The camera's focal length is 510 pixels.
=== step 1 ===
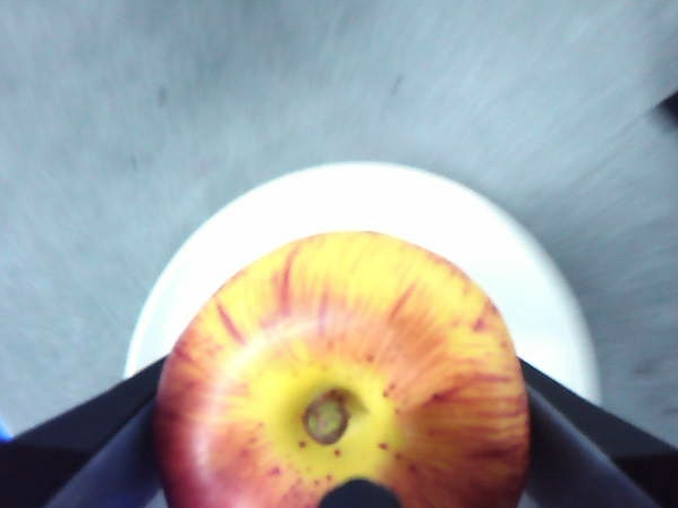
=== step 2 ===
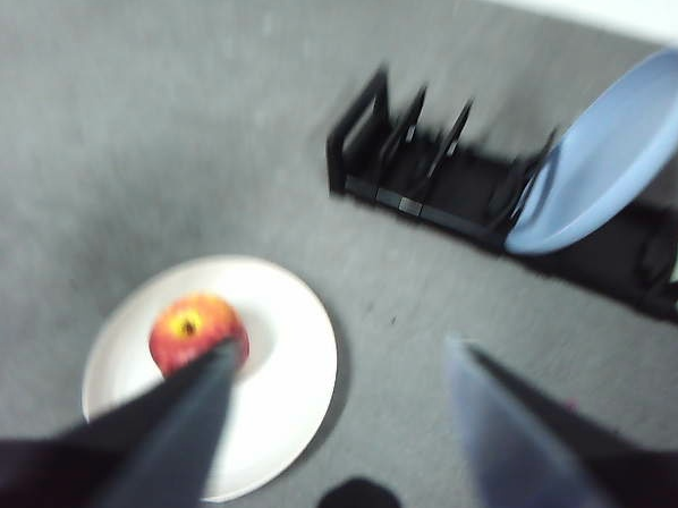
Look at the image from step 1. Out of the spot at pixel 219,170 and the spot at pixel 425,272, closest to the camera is the spot at pixel 425,272.
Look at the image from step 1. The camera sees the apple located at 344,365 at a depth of 8.4 cm.
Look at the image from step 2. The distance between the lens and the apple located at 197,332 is 38.2 cm.
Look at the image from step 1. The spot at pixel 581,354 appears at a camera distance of 24.3 cm.
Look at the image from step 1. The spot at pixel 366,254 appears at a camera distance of 9.3 cm.
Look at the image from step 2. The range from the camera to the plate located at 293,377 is 43.0 cm.
